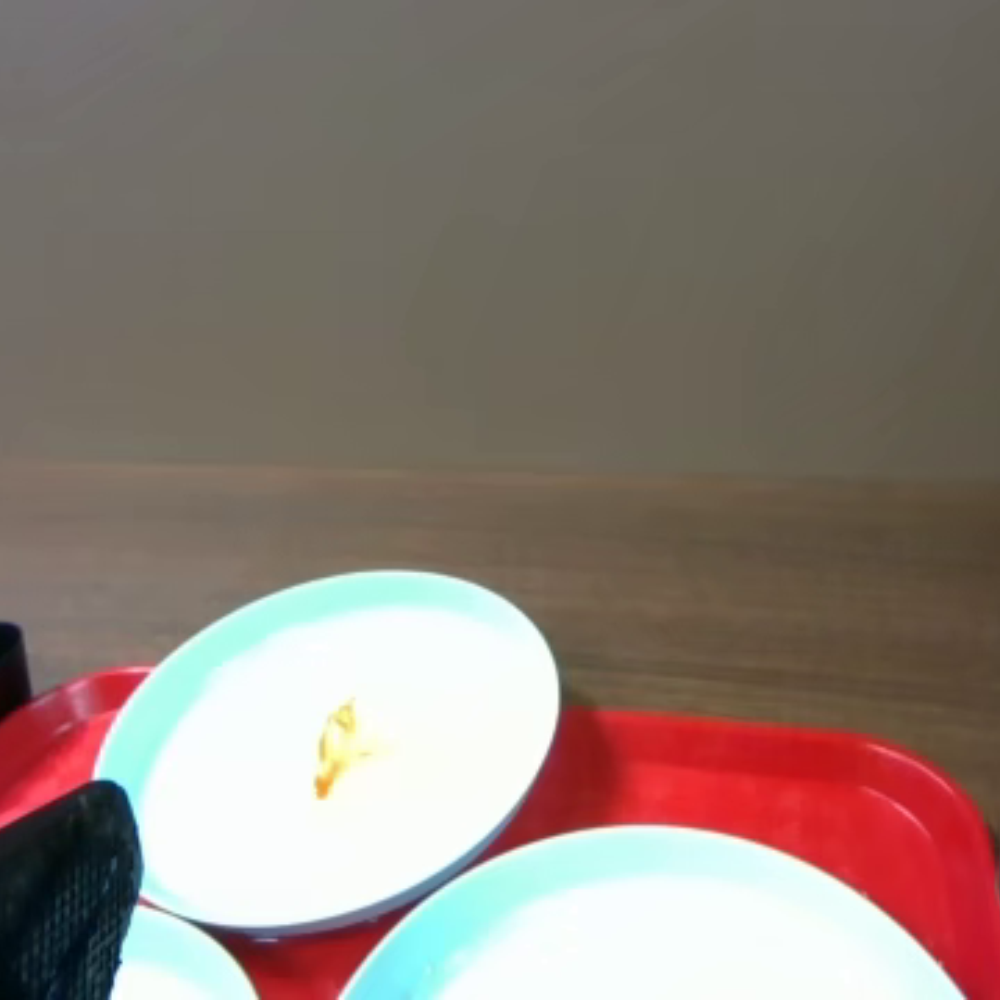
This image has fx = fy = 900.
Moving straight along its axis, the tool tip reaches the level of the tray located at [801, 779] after 8.0 inches.
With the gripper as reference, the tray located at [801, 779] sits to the right.
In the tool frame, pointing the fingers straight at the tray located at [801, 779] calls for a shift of 3.5 inches to the right and 6.9 inches down.
